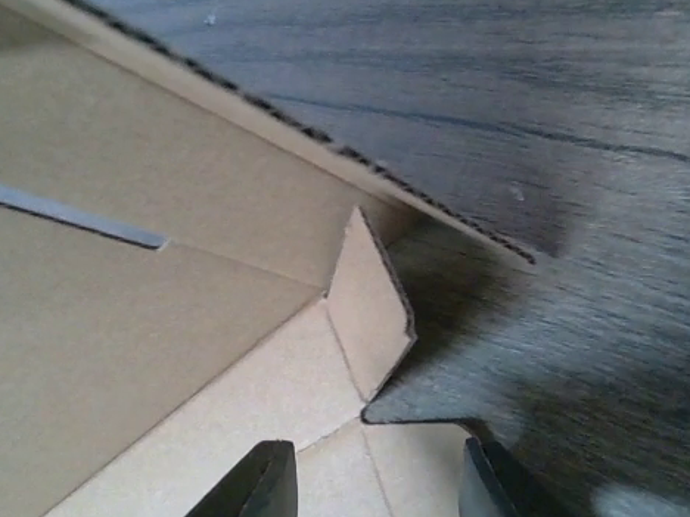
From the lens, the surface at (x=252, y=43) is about 6.7 inches away.
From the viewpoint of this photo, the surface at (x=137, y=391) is 5.9 inches away.
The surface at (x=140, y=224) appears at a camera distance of 3.9 inches.
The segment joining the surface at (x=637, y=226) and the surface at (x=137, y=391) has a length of 4.9 inches.
